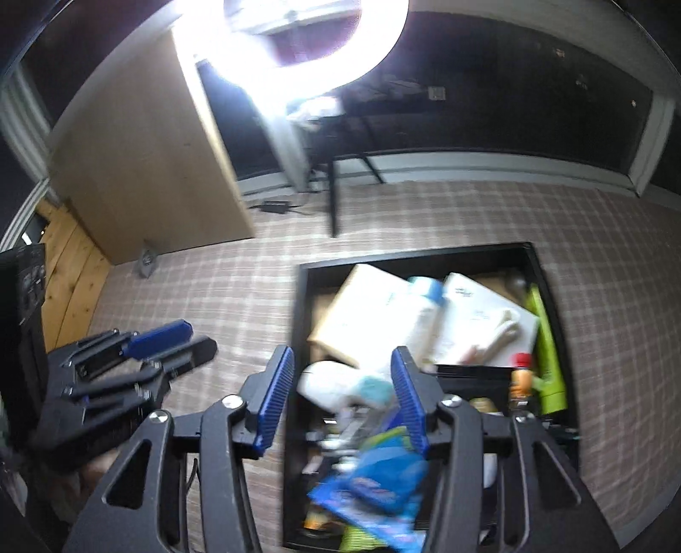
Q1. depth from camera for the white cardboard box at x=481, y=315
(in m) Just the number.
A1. 0.248

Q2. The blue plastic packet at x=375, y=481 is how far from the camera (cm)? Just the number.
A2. 16.2

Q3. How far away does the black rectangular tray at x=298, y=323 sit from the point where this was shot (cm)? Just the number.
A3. 29.2

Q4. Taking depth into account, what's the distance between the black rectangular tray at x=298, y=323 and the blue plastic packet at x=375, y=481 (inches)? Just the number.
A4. 7.3

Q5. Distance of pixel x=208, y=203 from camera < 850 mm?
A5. Yes.

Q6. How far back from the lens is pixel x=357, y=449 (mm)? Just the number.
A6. 193

